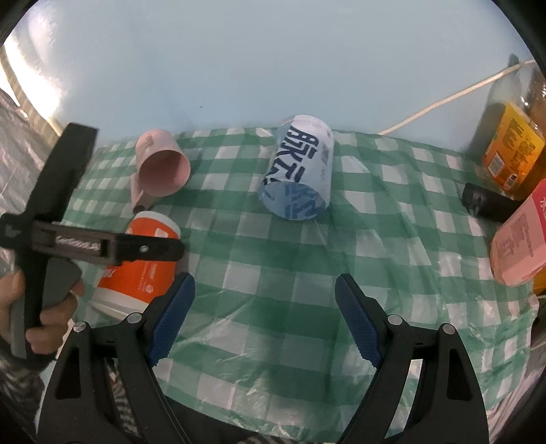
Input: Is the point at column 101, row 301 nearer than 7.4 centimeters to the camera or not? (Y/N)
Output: N
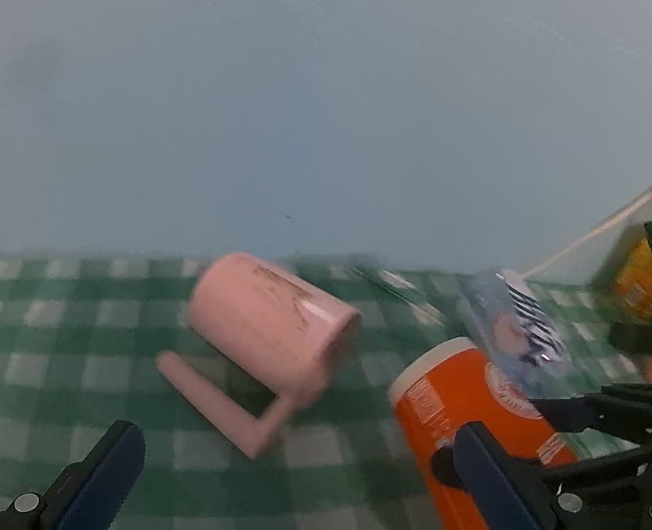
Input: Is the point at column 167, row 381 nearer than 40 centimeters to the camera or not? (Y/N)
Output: Y
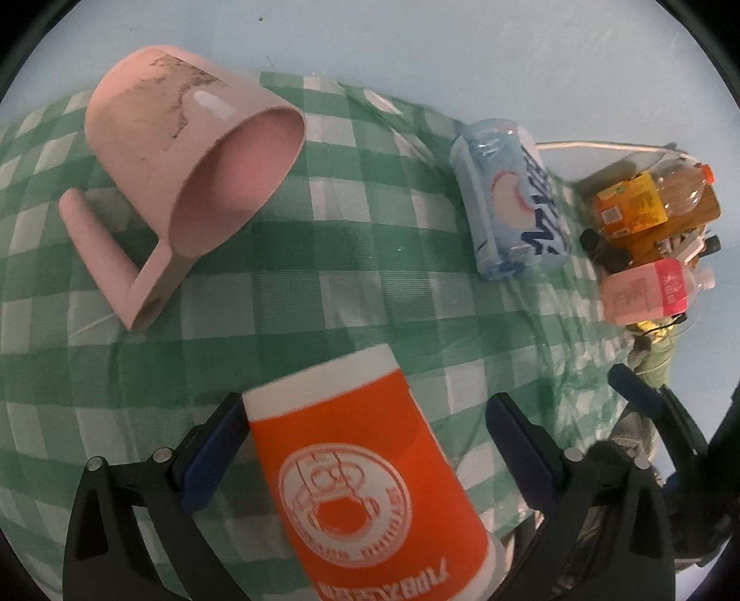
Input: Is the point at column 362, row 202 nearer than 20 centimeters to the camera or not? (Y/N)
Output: Y
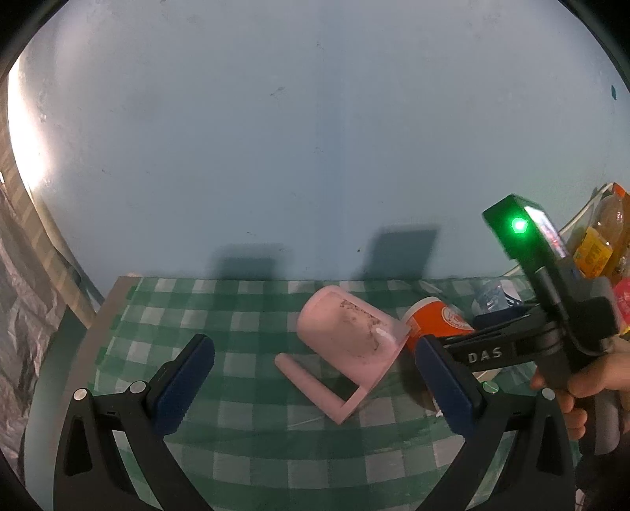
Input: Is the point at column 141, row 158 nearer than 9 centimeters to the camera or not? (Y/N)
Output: N
